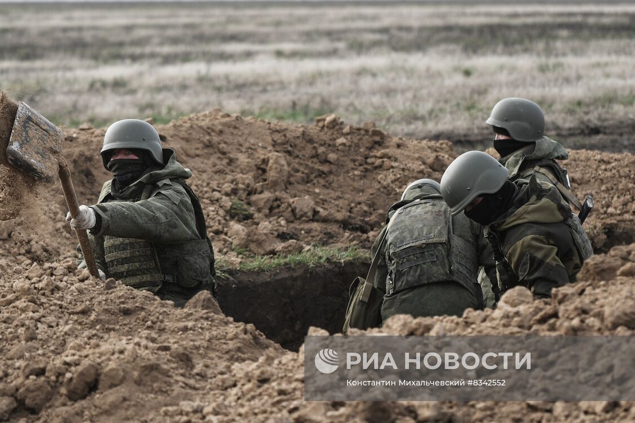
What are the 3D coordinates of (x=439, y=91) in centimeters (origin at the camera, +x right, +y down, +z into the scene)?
(271, -268, 3778)

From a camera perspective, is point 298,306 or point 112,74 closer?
point 298,306

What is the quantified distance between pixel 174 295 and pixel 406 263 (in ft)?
6.99

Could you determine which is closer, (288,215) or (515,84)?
(288,215)

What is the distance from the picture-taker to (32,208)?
1046 centimetres

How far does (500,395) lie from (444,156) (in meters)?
12.7

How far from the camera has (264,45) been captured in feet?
244

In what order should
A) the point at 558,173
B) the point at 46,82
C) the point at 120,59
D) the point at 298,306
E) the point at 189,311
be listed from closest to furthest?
the point at 189,311, the point at 558,173, the point at 298,306, the point at 46,82, the point at 120,59

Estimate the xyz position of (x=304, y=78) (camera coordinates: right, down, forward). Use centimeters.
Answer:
(-37, -362, 4594)

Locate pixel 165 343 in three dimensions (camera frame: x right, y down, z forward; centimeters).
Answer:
(-83, 72, 923)

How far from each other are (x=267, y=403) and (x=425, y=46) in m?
60.4

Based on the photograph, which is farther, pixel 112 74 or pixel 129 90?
pixel 112 74

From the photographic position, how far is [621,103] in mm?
32907

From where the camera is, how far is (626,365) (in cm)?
711

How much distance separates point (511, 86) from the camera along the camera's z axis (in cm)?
3811

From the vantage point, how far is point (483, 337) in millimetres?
8027

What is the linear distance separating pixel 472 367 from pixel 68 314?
3.20 metres

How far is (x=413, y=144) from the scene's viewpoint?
67.7ft

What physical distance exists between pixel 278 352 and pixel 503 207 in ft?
6.73

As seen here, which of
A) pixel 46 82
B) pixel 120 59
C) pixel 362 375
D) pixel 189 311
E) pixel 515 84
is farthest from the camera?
pixel 120 59

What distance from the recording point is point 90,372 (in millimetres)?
8474

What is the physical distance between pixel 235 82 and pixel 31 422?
37.2 metres

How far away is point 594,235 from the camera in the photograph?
1718cm
